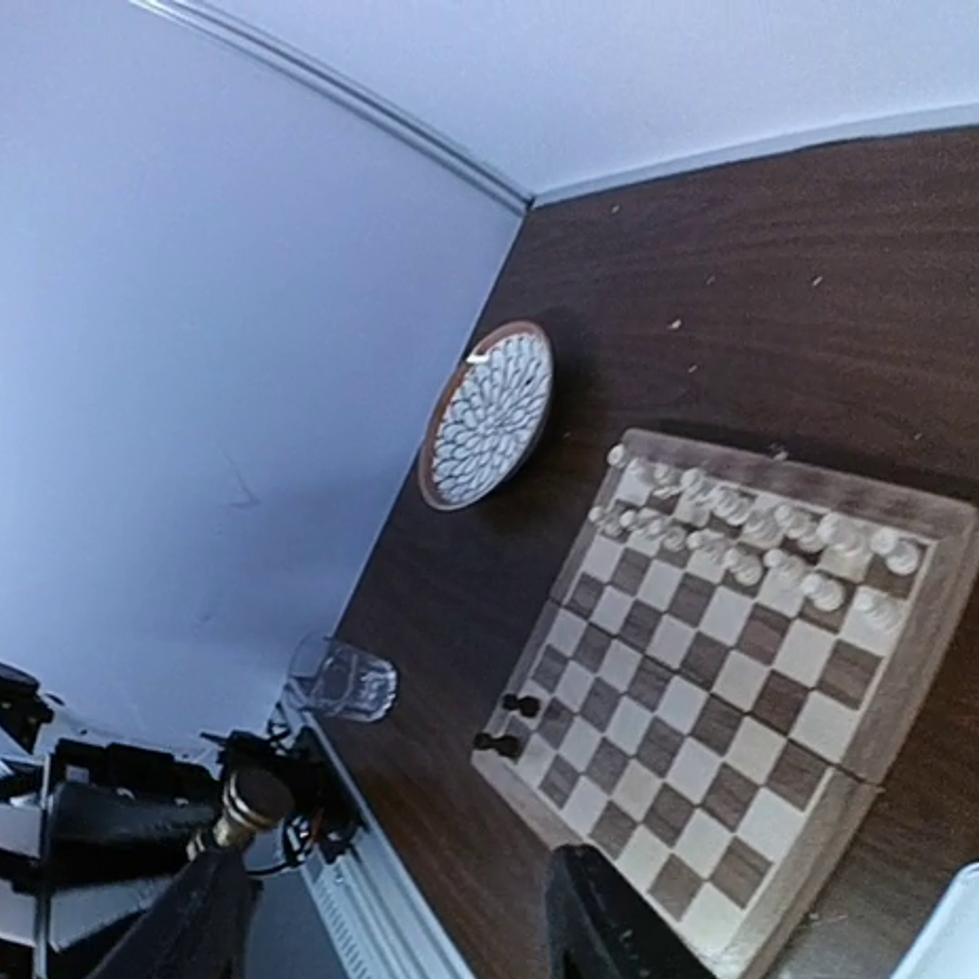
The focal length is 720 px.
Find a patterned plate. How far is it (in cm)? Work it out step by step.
Position in the image: (485, 428)
Edge pixels: (443, 509), (534, 325)
Apparent size = sqrt((534 - 443)^2 + (509 - 325)^2) = 205 px
Actual size ≈ 20.6 cm
Distance from the camera = focal length * actual size / apparent size = 720 * 20.6 / 205 = 72.4 cm
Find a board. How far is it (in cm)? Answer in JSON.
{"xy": [719, 728], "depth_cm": 35.8}
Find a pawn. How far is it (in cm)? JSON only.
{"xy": [516, 703], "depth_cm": 49.0}
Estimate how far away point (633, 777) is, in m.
0.396
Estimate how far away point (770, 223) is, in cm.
48.6
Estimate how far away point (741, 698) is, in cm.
35.4
